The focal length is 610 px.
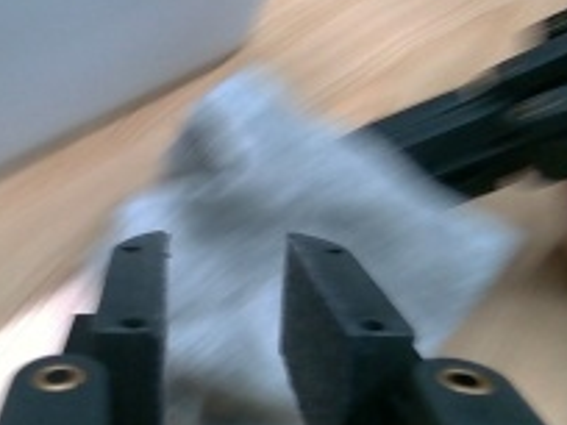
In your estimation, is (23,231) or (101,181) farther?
(101,181)

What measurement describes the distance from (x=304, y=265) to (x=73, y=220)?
0.101m

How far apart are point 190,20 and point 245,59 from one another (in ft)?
0.169

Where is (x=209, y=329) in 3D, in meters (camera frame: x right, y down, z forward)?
(-0.016, 0.024, 0.124)

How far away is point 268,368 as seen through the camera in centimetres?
12.3

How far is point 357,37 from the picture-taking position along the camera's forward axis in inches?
11.58

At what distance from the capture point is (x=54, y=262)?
158 millimetres

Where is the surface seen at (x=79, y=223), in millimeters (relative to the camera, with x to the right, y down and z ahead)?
(-60, 3, 170)

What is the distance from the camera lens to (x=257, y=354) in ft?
0.406

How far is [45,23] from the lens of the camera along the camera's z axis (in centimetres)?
15.1

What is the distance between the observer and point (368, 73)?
0.273 meters

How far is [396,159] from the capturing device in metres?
0.160

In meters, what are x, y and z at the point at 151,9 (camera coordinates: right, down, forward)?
(-0.041, -0.062, 0.185)

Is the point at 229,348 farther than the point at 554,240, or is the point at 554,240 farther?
the point at 554,240

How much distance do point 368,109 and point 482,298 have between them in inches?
3.62

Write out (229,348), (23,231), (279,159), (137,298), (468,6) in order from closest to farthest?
(137,298)
(229,348)
(279,159)
(23,231)
(468,6)

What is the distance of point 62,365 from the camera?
6.6 cm

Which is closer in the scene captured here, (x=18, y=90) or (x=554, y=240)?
(x=18, y=90)

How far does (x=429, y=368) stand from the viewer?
75mm

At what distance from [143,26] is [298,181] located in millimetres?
82

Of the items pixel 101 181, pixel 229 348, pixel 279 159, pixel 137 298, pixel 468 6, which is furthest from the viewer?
pixel 468 6

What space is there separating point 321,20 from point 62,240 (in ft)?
0.601

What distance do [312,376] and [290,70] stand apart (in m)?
0.190
